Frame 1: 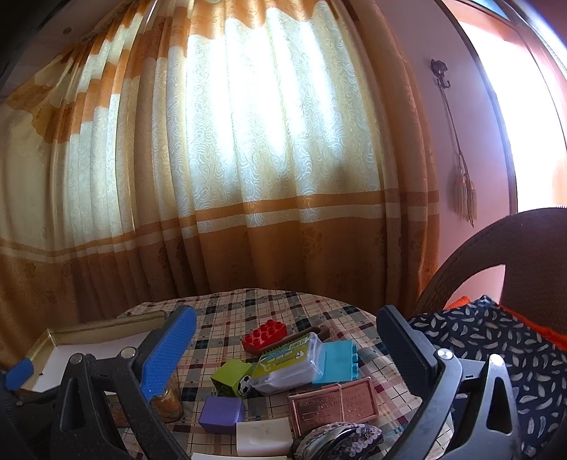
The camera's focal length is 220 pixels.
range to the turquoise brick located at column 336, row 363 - 0.191 m
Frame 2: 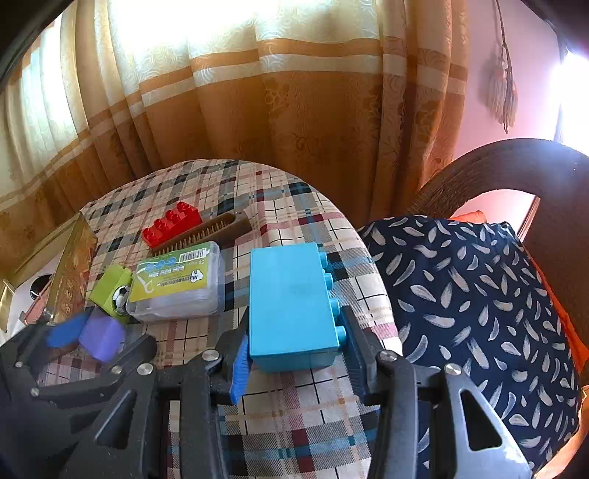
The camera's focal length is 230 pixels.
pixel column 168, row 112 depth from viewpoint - 0.380 m
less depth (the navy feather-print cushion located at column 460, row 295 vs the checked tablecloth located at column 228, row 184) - the navy feather-print cushion
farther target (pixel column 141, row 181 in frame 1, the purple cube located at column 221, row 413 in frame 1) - pixel column 141, row 181 in frame 1
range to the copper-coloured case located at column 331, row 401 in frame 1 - 0.141 m
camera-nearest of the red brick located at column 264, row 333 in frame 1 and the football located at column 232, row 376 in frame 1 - the football
